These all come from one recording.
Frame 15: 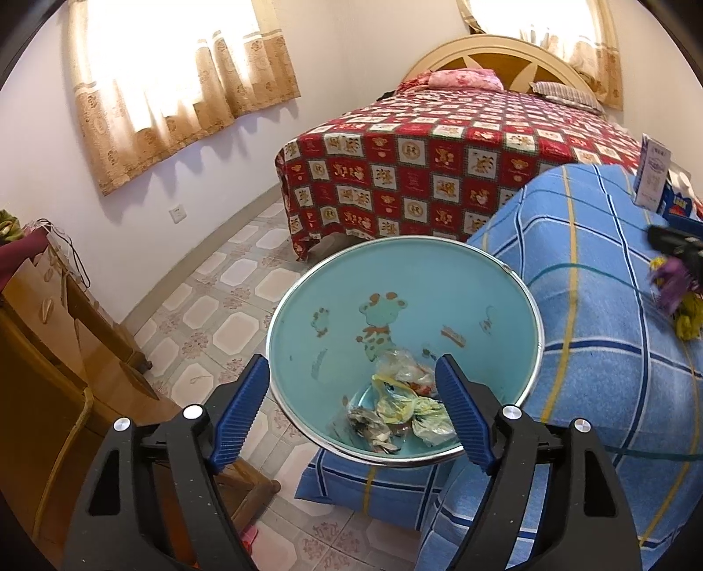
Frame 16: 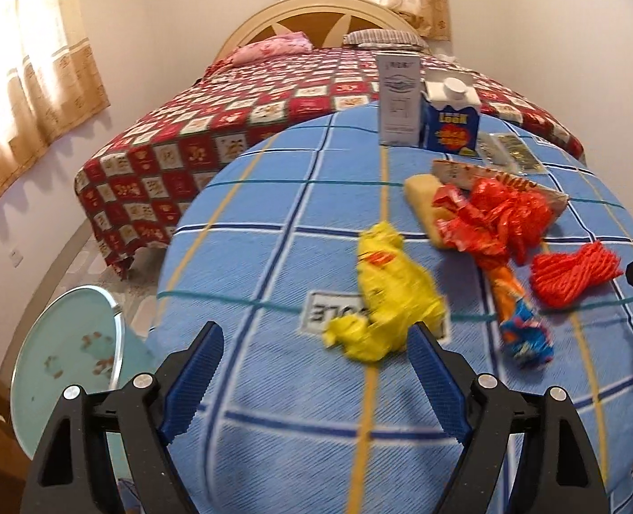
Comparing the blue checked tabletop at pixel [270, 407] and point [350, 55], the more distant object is point [350, 55].
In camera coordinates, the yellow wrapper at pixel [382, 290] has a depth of 5.8 in.
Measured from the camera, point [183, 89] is 85.6 in away.
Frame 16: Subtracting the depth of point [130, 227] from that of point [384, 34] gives 27.7 in.
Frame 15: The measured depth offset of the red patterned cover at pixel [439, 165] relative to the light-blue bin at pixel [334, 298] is 14.3 in.
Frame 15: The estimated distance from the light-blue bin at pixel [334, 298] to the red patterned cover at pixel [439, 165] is 22.2 in.
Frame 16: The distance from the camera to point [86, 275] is 45.6 in.
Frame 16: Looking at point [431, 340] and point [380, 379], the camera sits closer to point [431, 340].
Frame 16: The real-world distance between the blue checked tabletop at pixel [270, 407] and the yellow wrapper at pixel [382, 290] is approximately 3.5 in.
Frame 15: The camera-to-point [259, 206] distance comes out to 69.9 in.
